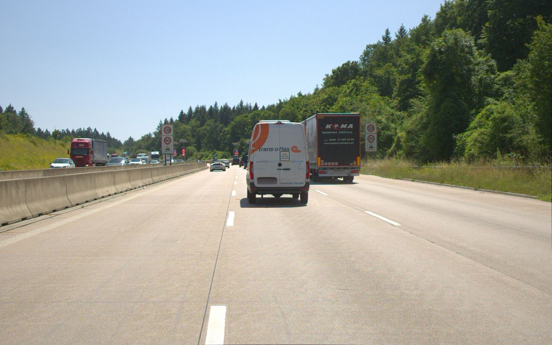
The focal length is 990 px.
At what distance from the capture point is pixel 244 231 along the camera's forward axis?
65.0 feet

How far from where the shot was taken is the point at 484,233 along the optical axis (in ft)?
62.7

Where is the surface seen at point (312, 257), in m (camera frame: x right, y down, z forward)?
(0.58, 1.32, 14.81)

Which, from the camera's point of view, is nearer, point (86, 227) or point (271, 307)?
point (271, 307)

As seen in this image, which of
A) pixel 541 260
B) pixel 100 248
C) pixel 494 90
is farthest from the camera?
pixel 494 90

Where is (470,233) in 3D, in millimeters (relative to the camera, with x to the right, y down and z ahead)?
(3808, 1245, 19071)

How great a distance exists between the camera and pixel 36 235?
1882 centimetres

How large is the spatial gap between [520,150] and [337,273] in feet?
147

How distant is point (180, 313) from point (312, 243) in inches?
304

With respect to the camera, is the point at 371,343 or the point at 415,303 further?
the point at 415,303

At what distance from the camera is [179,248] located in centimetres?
1623

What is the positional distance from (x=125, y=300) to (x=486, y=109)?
2528 inches

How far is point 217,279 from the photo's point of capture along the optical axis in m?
12.2

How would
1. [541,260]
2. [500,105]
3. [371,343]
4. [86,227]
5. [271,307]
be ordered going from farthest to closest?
[500,105], [86,227], [541,260], [271,307], [371,343]

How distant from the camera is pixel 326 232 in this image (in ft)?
64.8

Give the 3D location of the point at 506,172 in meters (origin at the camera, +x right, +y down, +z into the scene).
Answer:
(10.61, 0.15, 45.04)

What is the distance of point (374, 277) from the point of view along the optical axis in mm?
12306

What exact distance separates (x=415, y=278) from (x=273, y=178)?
17389 millimetres

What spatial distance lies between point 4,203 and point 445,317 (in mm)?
15135

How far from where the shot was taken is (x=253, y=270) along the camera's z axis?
42.8ft

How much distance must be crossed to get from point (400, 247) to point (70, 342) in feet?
30.3

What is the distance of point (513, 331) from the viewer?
8.58 m

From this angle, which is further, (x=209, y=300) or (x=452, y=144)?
(x=452, y=144)
